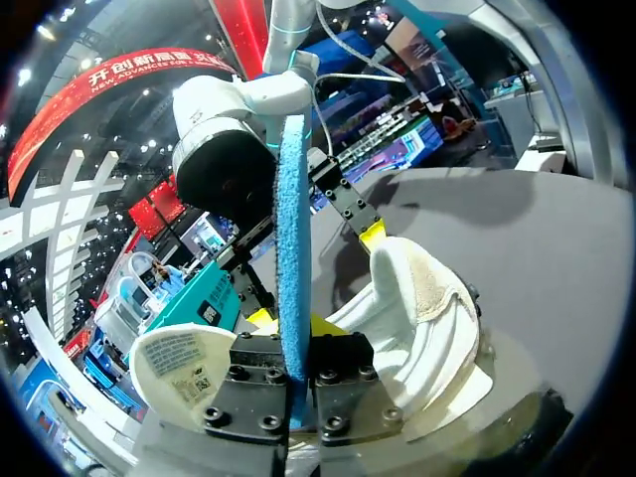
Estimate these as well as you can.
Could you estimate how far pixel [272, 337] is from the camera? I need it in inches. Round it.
Approx. 3 in.
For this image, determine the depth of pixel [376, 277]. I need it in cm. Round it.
Approx. 11 cm.
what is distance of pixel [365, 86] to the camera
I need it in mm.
Approx. 2174 mm.
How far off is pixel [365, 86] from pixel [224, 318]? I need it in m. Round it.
Approx. 2.92 m.
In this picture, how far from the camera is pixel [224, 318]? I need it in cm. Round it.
Approx. 43 cm.
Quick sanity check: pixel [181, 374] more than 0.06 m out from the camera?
Yes.
